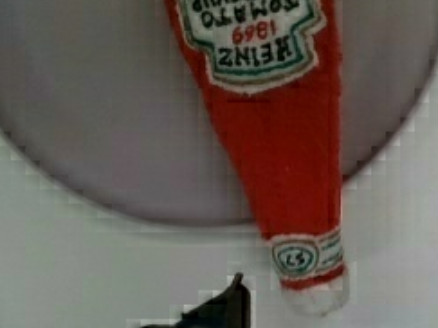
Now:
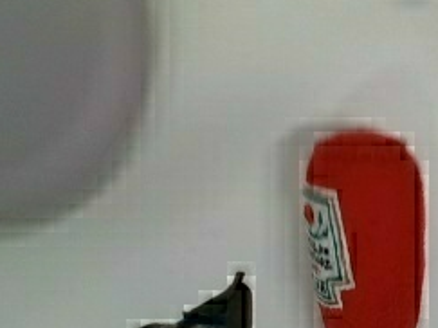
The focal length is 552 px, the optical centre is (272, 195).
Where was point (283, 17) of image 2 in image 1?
out of view
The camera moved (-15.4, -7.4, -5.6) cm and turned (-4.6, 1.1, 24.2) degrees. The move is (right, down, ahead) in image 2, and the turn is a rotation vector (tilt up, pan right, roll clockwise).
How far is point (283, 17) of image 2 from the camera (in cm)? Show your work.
Match in image 1: out of view, so can't triangulate
Estimated depth ≈ 31.1 cm
